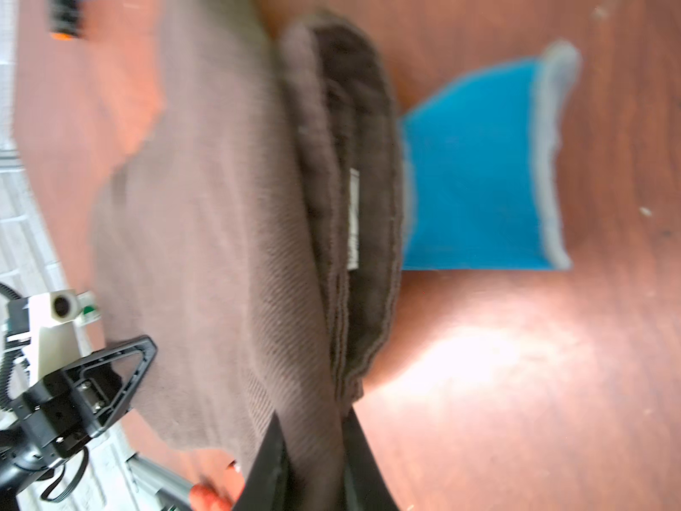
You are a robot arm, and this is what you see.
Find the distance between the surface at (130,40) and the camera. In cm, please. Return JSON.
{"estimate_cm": 22.6}
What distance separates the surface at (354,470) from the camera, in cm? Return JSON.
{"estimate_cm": 6.5}
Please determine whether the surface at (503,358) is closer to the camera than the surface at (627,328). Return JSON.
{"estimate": false}
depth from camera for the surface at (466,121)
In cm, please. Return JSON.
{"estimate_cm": 11.1}
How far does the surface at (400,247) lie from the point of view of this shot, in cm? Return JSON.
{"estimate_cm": 11.6}
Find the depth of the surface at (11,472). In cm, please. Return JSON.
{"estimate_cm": 23.9}
